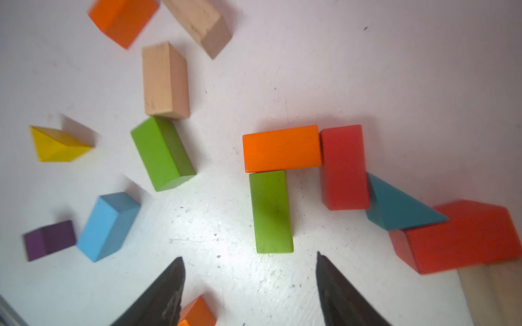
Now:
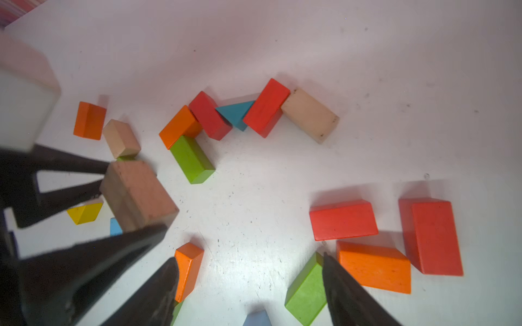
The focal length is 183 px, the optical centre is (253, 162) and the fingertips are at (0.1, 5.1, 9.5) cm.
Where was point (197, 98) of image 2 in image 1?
[346, 131]
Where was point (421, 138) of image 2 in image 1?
out of view
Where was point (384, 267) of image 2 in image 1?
out of view
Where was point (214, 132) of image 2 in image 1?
[338, 201]
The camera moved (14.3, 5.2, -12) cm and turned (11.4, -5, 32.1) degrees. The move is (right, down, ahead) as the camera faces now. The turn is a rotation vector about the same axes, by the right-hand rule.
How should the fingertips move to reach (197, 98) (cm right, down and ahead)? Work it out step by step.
Same point in image 1: (346, 131)
Lens distortion: small
With the camera's turn undone = (346, 131) rotated by (-11.4, 5, -32.1) degrees = (340, 116)
Shift in x = 340 - 197 = 143 px
Pixels from centre = 340 - 253 = 87 px
Depth = (focal length · move right - pixels from centre · move ahead) / shift = (183 · 14.3 - 87 · (-12)) / 143 = (2616.9 - (-1044)) / 143 = 3660.9 / 143 = 25.6 cm
Right of the camera ≈ -7.8 cm
Down from the camera ≈ -8.4 cm
Offset = (right, down, depth) - fingertips = (-7.8, -8.4, 25.6) - (0.1, 5.1, 9.5) = (-7.9, -13.5, 16.1) cm
Between the fingers? no
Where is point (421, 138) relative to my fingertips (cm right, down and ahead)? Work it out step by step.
Same point in image 1: out of view, so can't triangulate
Estimated depth ≈ 20.0 cm
Right of the camera ≈ 18.4 cm
Down from the camera ≈ -2.4 cm
Offset = (right, down, depth) - fingertips = (18.4, -2.4, 20.0) - (0.1, 5.1, 9.5) = (18.3, -7.5, 10.5) cm
Between the fingers? no
